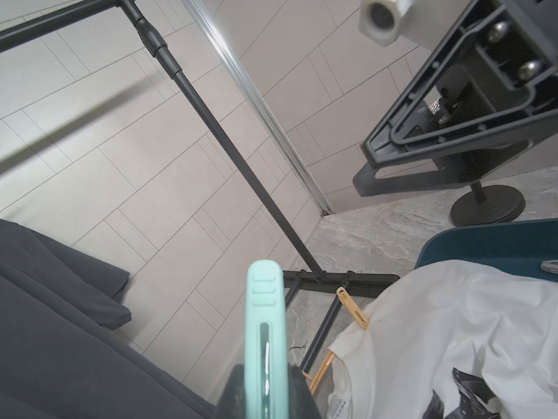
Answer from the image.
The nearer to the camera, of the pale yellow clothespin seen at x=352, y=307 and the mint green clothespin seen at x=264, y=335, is the mint green clothespin.
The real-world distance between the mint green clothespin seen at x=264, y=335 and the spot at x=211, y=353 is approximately 0.660 m.
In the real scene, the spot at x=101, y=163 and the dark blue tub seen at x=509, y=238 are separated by 0.775 m, point to point.
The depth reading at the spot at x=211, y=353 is 0.647 m.
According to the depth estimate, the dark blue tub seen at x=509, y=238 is 0.418 m from the camera.
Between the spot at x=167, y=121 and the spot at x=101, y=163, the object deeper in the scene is the spot at x=167, y=121.
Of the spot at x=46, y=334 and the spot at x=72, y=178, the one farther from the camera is the spot at x=72, y=178.
